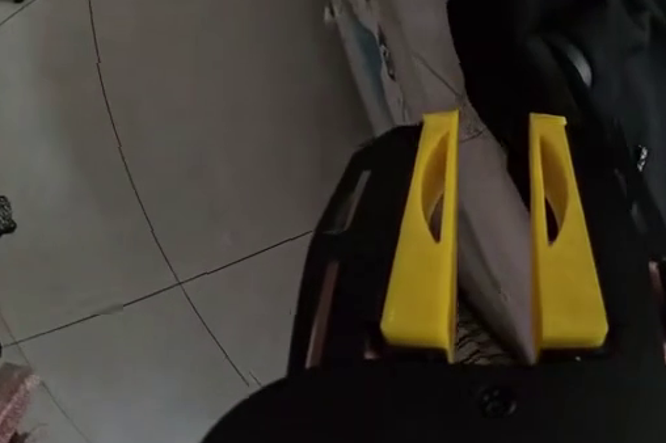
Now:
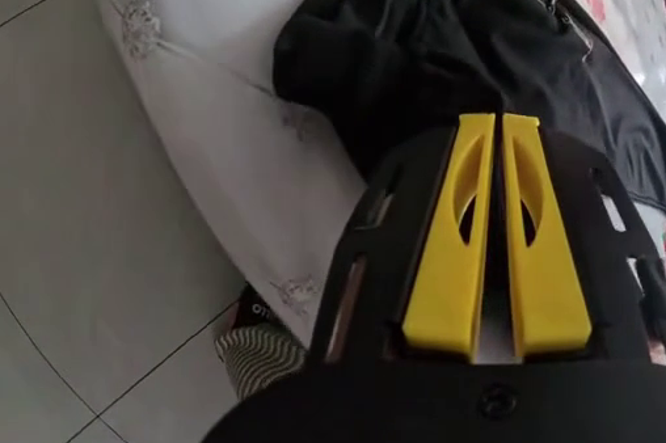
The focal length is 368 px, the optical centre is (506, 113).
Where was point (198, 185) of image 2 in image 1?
out of view
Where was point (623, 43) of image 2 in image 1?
out of view
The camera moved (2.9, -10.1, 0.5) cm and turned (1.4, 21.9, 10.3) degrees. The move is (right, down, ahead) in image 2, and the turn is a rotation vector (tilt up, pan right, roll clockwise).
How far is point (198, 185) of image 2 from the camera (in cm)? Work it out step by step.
Same point in image 1: out of view, so can't triangulate
Depth by eye ≈ 16.2 cm
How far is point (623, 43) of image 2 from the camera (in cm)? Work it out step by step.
Same point in image 1: out of view, so can't triangulate
Depth by eye ≈ 68.3 cm
